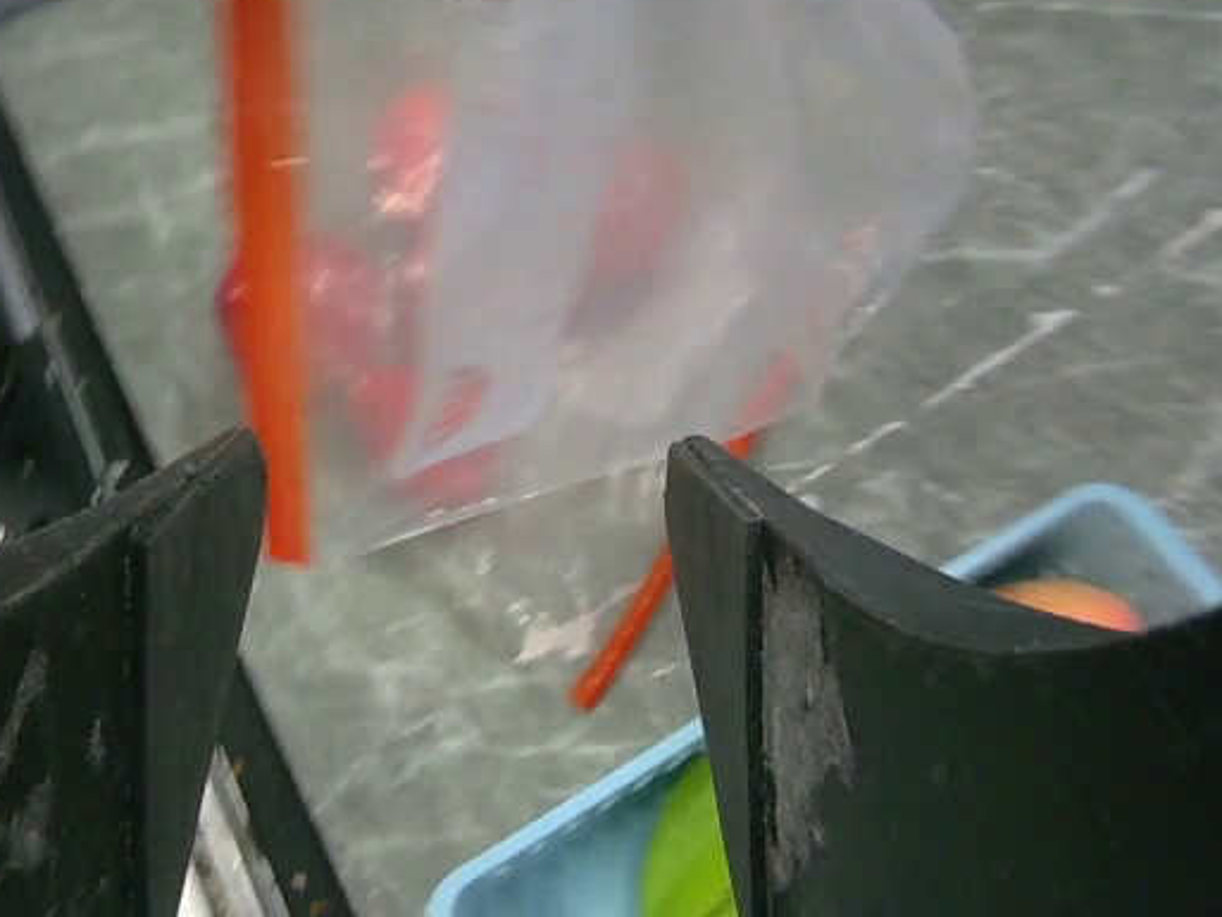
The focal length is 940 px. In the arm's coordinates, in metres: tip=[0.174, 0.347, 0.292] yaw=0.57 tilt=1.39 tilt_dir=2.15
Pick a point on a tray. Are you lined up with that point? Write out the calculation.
Tray: at (572, 863)
Going straight down, the gripper lands at: (532, 702)
Gap right in the picture ~ 0.015 m
Gap up in the picture ~ -0.060 m
Picture right, in the arm's axes = (cos(yaw), sin(yaw)) = (cos(0.57), sin(0.57)) = (0.842, 0.540)
Picture up, in the arm's axes = (-sin(yaw), cos(yaw)) = (-0.540, 0.842)
Move = gap right * picture right + gap up * picture up = 0.015 * (0.842, 0.540) + (-0.060) * (-0.540, 0.842) = (0.045, -0.042) m
Goal = tip + move = (0.174, 0.347) + (0.045, -0.042) = (0.219, 0.305) m
Distance to move = sqrt(0.045**2 + (-0.042)**2) = 0.062 m
Lined up (within 0.02 m)? 0.062 >= 0.02, so no
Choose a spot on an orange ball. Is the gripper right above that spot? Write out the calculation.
Orange ball: at (1096, 601)
Going straight down, the gripper lands at: (532, 702)
Gap right in the picture ~ 0.209 m
Gap up in the picture ~ 0.024 m
Picture right, in the arm's axes = (cos(yaw), sin(yaw)) = (cos(0.57), sin(0.57)) = (0.842, 0.540)
Picture up, in the arm's axes = (-sin(yaw), cos(yaw)) = (-0.540, 0.842)
Move = gap right * picture right + gap up * picture up = 0.209 * (0.842, 0.540) + 0.024 * (-0.540, 0.842) = (0.163, 0.133) m
Goal = tip + move = (0.174, 0.347) + (0.163, 0.133) = (0.337, 0.480) m
Distance to move = sqrt(0.163**2 + 0.133**2) = 0.210 m
Lined up (within 0.02 m)? 0.210 >= 0.02, so no
